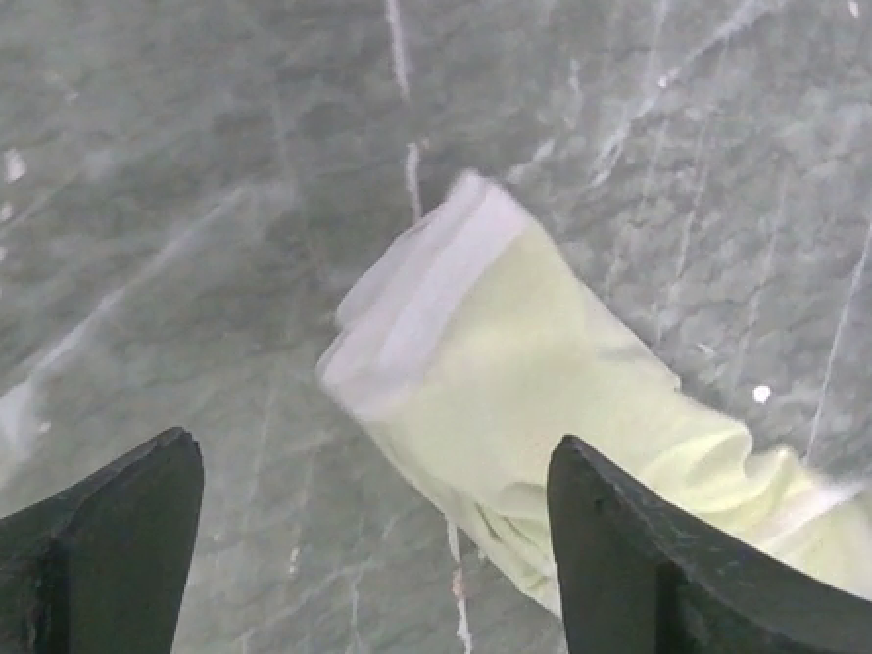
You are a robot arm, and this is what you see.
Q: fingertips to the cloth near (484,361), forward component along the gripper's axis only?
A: 2.6 inches
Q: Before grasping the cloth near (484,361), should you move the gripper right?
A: Yes
